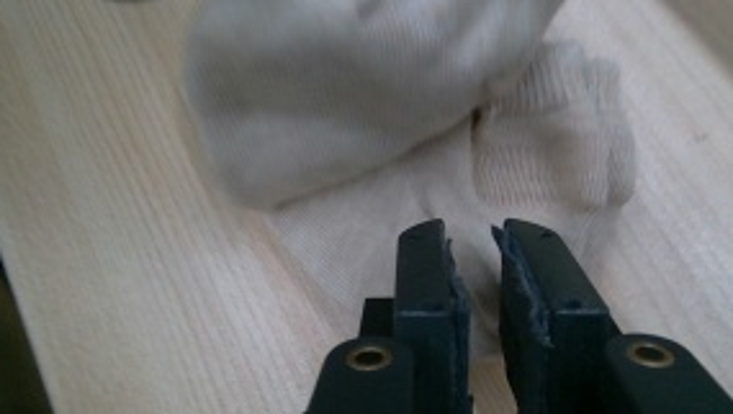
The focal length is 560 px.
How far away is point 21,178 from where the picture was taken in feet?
0.512

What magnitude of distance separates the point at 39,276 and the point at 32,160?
33 millimetres

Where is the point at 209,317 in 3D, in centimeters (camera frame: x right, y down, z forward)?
(-3.6, 2.6, 13.3)

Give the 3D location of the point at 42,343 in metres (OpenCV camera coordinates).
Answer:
(-0.076, 0.032, 0.139)

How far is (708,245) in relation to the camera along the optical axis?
115 mm

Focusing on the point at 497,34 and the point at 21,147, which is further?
the point at 21,147

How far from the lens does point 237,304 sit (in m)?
0.132

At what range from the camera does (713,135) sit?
12.2cm

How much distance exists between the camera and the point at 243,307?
5.19 inches

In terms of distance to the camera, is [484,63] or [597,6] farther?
[597,6]

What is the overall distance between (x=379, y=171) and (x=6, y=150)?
11.1cm

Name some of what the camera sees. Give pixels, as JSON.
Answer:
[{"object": "sock", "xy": [397, 73]}]

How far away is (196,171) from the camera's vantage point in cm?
14.6

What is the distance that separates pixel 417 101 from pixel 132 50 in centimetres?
9.7

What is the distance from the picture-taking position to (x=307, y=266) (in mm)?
125

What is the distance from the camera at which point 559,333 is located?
60 millimetres

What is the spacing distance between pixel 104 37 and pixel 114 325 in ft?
0.271

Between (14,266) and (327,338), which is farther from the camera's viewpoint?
(14,266)
